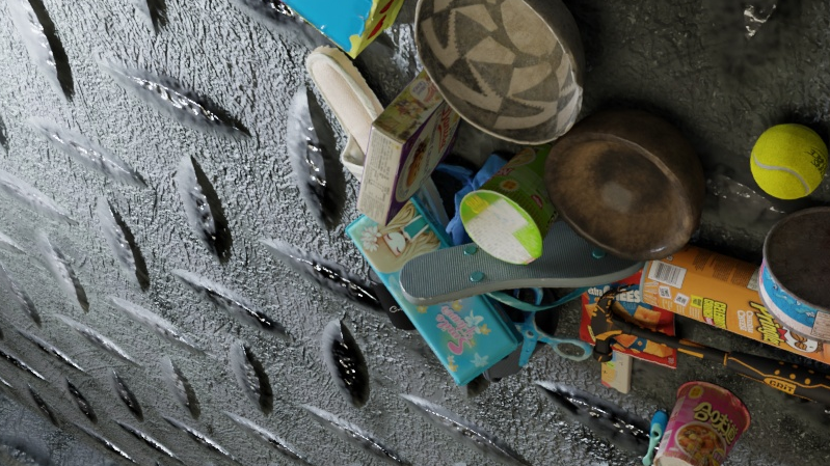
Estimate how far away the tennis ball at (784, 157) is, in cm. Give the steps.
Opposite edges: (749, 162), (828, 162)
True size parallel to the image plane ≈ 6.9 cm
Apparent size = 828 - 749 = 79 px
Focal length ≈ 950 px
Depth = focal length × true size / apparent size = 950 × 6.9 / 79 = 83.0 cm
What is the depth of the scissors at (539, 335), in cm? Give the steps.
Opposite edges: (577, 288), (577, 361)
True size parallel to the image plane ≈ 8.5 cm
Apparent size = 361 - 288 = 73 px
Depth = focal length × true size / apparent size = 950 × 8.5 / 73 = 110.6 cm
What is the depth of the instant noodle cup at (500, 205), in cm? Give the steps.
Opposite edges: (526, 147), (525, 264)
True size parallel to the image plane ≈ 12.5 cm
Apparent size = √((526 - 525)² + (264 - 147)²) = 117 px
Depth = focal length × true size / apparent size = 950 × 12.5 / 117 = 101.5 cm
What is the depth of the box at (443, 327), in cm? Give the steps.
Opposite edges: (359, 214), (475, 377)
True size parallel to the image plane ≈ 23.5 cm
Apparent size = √((475 - 359)² + (377 - 214)²) = 200 px
Depth = focal length × true size / apparent size = 950 × 23.5 / 200 = 111.6 cm
